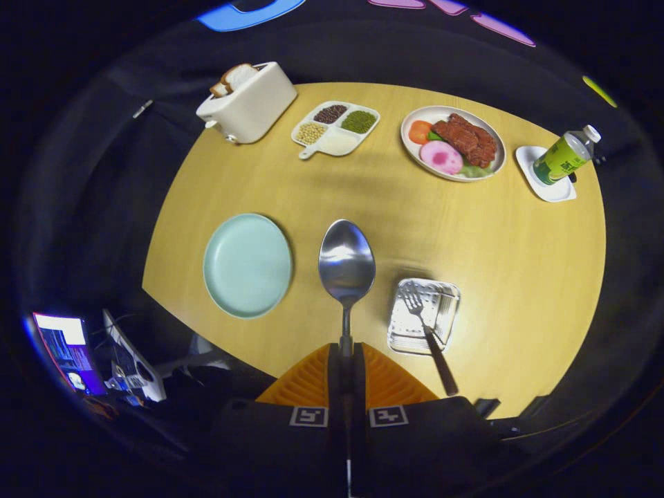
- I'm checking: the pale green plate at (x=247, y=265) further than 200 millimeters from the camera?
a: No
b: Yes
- b: Yes
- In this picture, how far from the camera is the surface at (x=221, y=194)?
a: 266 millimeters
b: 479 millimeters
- b: 479 millimeters
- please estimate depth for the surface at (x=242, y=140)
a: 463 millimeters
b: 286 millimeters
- a: 463 millimeters
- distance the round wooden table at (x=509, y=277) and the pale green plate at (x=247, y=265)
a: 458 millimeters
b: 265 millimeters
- a: 458 millimeters
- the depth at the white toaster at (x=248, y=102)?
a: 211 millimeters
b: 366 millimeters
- b: 366 millimeters
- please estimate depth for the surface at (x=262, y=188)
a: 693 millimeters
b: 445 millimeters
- b: 445 millimeters
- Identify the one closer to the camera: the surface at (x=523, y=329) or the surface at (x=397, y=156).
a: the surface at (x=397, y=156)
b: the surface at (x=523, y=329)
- b: the surface at (x=523, y=329)
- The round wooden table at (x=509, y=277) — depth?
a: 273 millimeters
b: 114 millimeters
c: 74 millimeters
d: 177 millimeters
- a: 273 millimeters
